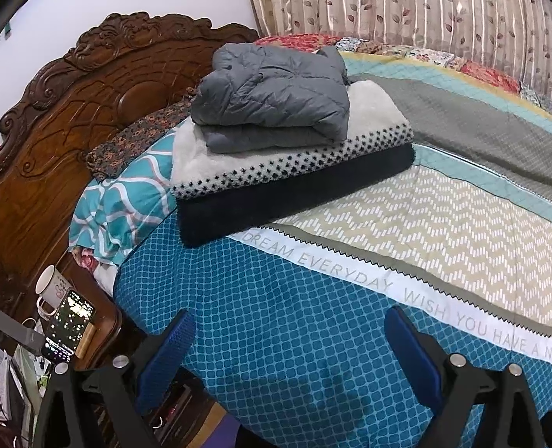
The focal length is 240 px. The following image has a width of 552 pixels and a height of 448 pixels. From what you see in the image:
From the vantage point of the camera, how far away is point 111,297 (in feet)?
1.28

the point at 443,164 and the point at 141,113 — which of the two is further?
the point at 141,113

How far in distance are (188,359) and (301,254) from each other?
0.22 m

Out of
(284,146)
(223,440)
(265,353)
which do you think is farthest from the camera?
(223,440)

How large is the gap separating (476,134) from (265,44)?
74.2cm

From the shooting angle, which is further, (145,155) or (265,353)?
(145,155)

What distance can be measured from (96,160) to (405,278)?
30.62 inches

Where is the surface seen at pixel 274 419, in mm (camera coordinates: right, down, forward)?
(-5, 211, 196)

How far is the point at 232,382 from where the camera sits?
23.6 cm

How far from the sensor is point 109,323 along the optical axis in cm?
34.0

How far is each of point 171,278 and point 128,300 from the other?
98mm

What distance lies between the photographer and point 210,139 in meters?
0.36

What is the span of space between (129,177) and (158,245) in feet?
0.54

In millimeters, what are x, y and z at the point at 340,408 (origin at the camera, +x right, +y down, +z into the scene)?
(64, 184, 181)

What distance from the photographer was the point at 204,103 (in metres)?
0.32

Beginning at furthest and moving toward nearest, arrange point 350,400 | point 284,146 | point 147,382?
point 284,146
point 350,400
point 147,382

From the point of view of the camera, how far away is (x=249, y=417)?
0.20 metres

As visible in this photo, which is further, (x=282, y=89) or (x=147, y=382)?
(x=282, y=89)

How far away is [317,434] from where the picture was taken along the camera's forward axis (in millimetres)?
172

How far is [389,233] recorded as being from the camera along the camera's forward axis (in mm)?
332

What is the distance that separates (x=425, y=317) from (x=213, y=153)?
0.39 m

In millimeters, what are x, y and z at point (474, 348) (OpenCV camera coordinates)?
(238, 144, 181)

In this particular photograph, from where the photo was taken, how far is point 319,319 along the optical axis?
26.4cm
